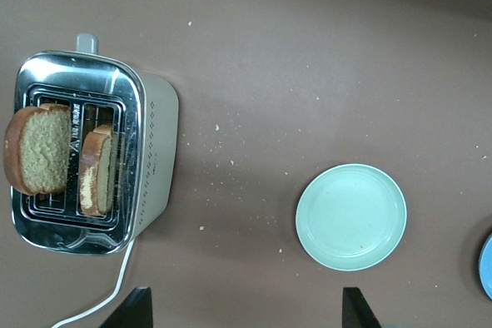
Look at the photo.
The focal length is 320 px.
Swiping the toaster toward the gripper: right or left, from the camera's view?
Right
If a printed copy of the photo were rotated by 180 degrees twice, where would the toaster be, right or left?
Left
